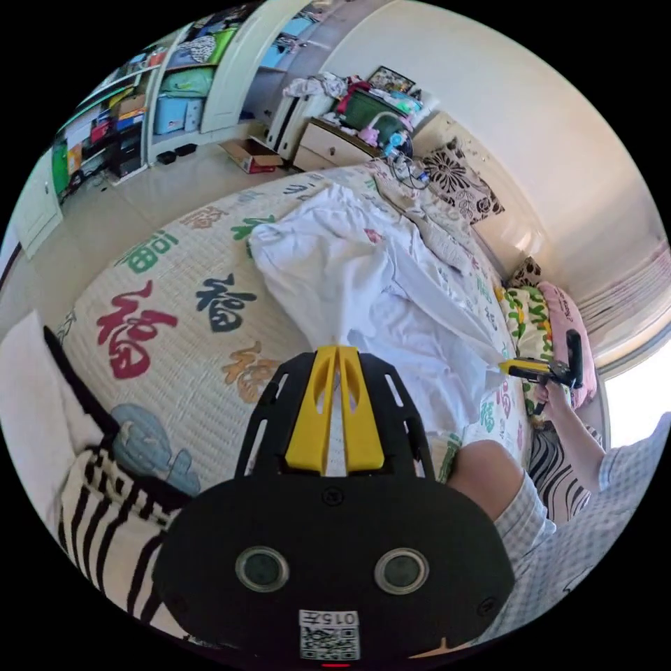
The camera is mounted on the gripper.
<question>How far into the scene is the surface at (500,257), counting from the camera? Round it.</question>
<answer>119 centimetres</answer>
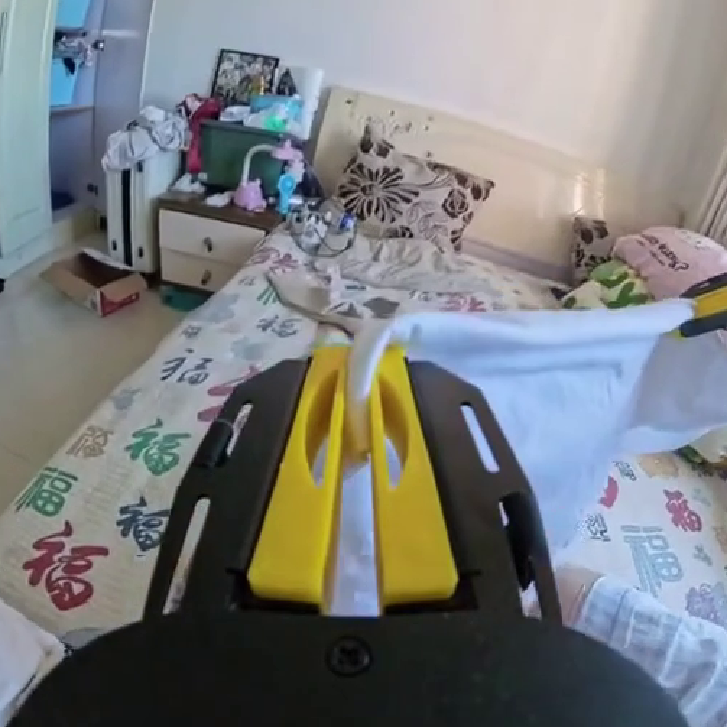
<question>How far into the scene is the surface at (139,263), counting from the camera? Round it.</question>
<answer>166 centimetres</answer>
